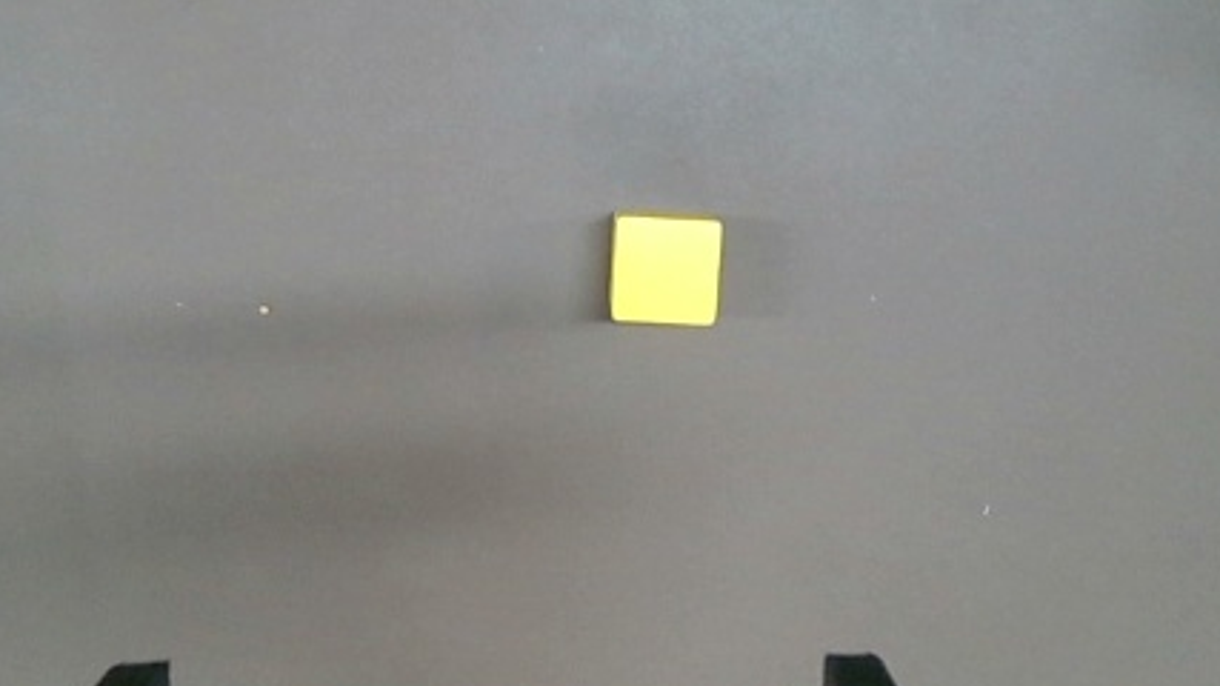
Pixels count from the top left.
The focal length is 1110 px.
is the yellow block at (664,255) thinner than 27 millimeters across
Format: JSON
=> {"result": false}
